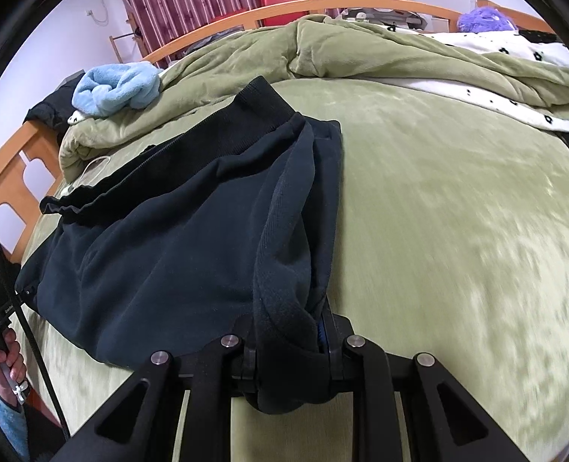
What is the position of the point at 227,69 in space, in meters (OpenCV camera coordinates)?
(-0.156, -0.430, 0.493)

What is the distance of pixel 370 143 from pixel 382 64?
0.857ft

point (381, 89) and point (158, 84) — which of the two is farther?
point (158, 84)

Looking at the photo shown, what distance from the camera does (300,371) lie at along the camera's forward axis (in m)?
0.072

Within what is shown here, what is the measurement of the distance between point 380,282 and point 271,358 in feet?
0.333

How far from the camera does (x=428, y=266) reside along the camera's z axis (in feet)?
0.465

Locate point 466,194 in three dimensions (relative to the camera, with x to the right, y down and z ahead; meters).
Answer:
(0.174, -0.037, 0.170)

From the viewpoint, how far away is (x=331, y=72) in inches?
16.58

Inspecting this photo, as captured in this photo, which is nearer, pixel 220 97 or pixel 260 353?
pixel 260 353

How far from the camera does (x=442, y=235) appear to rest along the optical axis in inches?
6.03

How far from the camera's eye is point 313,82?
433mm

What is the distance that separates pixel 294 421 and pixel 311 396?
54 millimetres

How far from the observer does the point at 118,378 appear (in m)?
0.123

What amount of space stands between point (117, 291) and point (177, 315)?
7.8 centimetres

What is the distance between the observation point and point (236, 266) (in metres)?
0.157

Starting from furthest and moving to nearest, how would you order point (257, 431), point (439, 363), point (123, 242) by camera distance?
point (123, 242) > point (257, 431) > point (439, 363)

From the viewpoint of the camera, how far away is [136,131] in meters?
0.518
